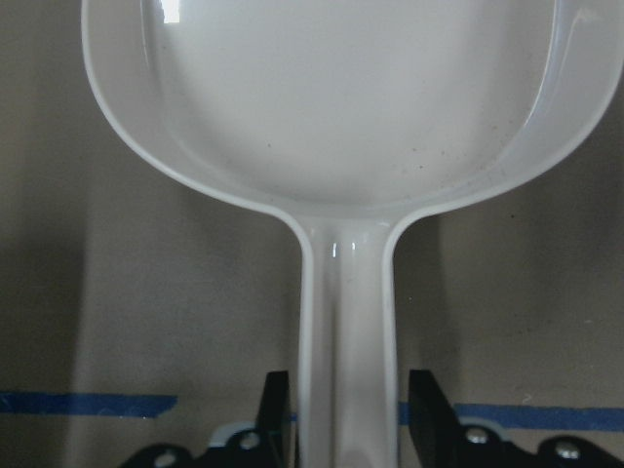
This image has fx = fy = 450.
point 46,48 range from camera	233 mm
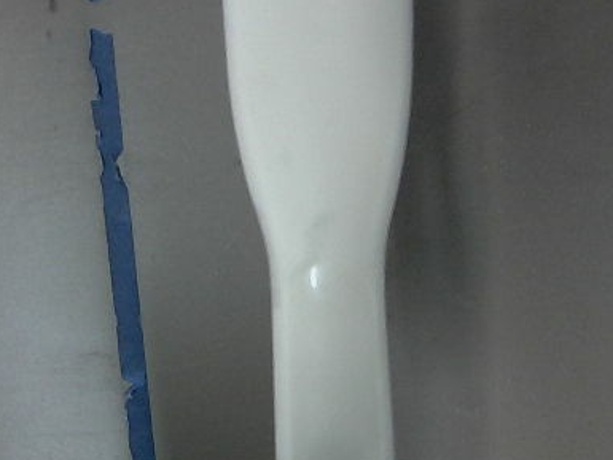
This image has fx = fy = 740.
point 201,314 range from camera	287 mm
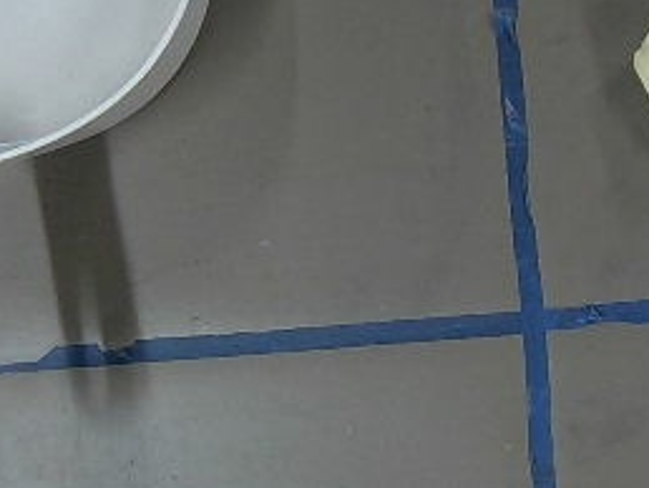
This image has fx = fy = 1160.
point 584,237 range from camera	494 mm
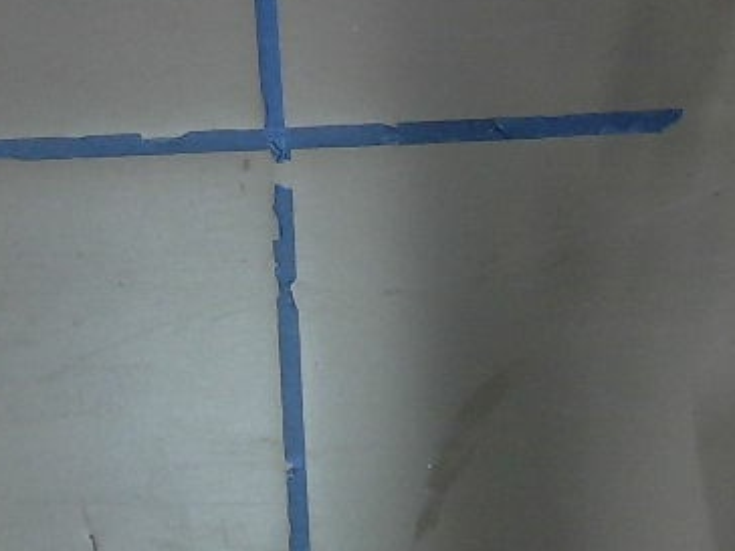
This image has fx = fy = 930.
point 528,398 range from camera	444 mm
